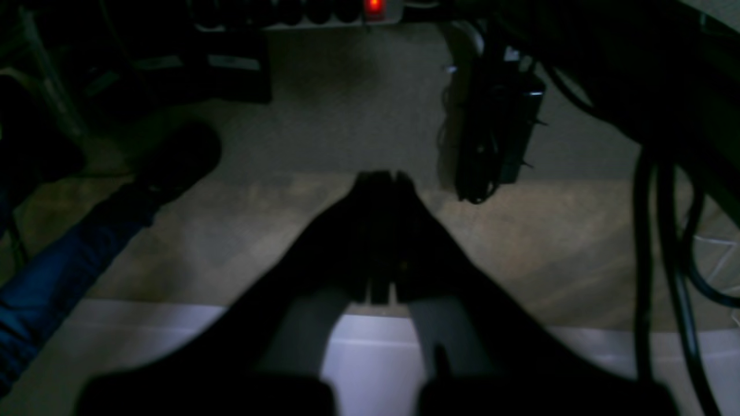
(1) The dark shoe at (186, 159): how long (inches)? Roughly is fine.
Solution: Around 8 inches
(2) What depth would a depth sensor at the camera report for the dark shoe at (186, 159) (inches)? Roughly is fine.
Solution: Around 27 inches
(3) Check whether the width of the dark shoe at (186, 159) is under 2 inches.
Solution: No
